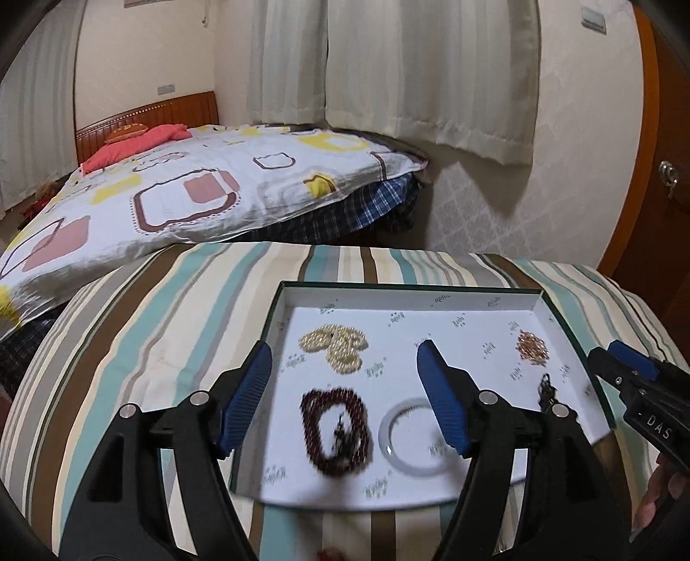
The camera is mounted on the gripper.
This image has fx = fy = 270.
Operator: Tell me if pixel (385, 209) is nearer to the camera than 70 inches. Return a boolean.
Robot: True
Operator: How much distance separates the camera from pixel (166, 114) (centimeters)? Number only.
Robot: 159.6
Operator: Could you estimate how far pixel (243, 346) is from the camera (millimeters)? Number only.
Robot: 241
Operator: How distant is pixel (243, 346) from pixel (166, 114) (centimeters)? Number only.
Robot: 249.7
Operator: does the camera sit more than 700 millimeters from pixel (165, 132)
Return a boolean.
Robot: True
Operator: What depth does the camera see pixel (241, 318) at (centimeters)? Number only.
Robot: 27.0
